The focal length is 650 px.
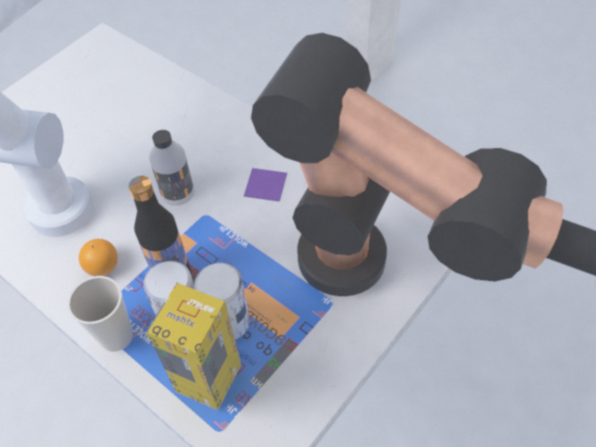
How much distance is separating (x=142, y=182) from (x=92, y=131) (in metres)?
0.439

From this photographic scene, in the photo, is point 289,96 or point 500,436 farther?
point 500,436

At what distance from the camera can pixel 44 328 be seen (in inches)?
70.16

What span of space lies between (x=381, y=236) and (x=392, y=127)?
31.0cm

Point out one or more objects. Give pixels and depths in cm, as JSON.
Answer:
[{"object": "bottle", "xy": [155, 226], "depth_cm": 88.6}, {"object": "box", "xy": [196, 345], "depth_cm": 74.7}, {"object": "cup", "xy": [96, 306], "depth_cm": 93.9}]

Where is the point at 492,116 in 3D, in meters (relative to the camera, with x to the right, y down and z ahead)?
(0.652, -0.361, 2.199)

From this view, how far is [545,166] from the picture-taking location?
2.065 meters

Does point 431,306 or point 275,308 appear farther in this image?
point 431,306

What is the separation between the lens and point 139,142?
1.200 metres

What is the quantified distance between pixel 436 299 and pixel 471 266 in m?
1.072

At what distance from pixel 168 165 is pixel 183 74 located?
34.8 centimetres

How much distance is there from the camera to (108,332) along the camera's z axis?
892mm

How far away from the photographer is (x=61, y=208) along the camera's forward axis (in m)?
1.060

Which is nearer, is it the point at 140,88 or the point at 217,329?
the point at 217,329

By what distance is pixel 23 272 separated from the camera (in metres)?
1.040

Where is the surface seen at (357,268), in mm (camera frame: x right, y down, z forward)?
(90, 68, 987)

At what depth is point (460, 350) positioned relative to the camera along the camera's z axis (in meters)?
1.714

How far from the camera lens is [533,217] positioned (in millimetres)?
723
